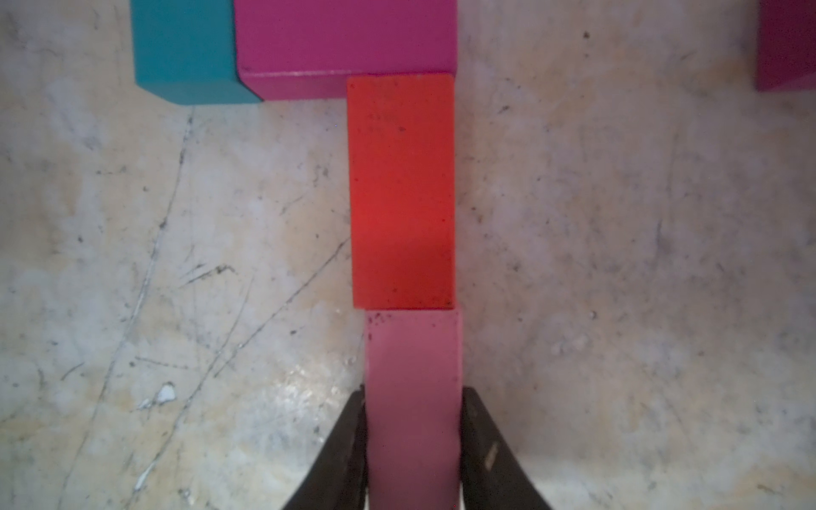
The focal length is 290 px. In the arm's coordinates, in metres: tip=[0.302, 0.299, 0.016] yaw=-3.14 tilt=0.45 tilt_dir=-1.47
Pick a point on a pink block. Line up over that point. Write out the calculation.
Pink block: at (412, 397)
Spot straight below the gripper: (411, 415)
Offset right in the image ~ 0.001 m
Offset up in the image ~ 0.011 m
Image right, in the arm's axes = (cos(yaw), sin(yaw)) = (cos(-3.14), sin(-3.14)) = (-1.000, -0.002)
Image up, in the arm's axes = (-sin(yaw), cos(yaw)) = (0.002, -1.000)
Move = offset right * image right + offset up * image up = 0.001 * (-1.000, -0.002) + 0.011 * (0.002, -1.000) = (-0.001, -0.011) m
Target = tip + move = (0.302, 0.299) + (-0.001, -0.011) = (0.301, 0.288) m
Length of the move = sqrt((-0.001)**2 + (-0.011)**2) = 0.011 m
Lined up before the move (within 0.02 m)? 0.011 < 0.02, so yes
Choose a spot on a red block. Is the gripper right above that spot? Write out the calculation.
Red block: at (401, 189)
Spot straight below the gripper: (411, 415)
Offset right in the image ~ -0.003 m
Offset up in the image ~ 0.067 m
Image right, in the arm's axes = (cos(yaw), sin(yaw)) = (cos(-3.14), sin(-3.14)) = (-1.000, -0.002)
Image up, in the arm's axes = (-sin(yaw), cos(yaw)) = (0.002, -1.000)
Move = offset right * image right + offset up * image up = -0.003 * (-1.000, -0.002) + 0.067 * (0.002, -1.000) = (0.003, -0.067) m
Target = tip + move = (0.302, 0.299) + (0.003, -0.067) = (0.305, 0.232) m
Length of the move = sqrt(0.003**2 + (-0.067)**2) = 0.067 m
Lined up (within 0.02 m)? 0.067 >= 0.02, so no
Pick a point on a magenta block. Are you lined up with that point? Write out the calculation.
Magenta block: at (344, 40)
Spot straight below the gripper: (411, 415)
Offset right in the image ~ -0.018 m
Offset up in the image ~ 0.104 m
Image right, in the arm's axes = (cos(yaw), sin(yaw)) = (cos(-3.14), sin(-3.14)) = (-1.000, -0.002)
Image up, in the arm's axes = (-sin(yaw), cos(yaw)) = (0.002, -1.000)
Move = offset right * image right + offset up * image up = -0.018 * (-1.000, -0.002) + 0.104 * (0.002, -1.000) = (0.018, -0.104) m
Target = tip + move = (0.302, 0.299) + (0.018, -0.104) = (0.320, 0.195) m
Length of the move = sqrt(0.018**2 + (-0.104)**2) = 0.106 m
Lined up (within 0.02 m)? 0.106 >= 0.02, so no
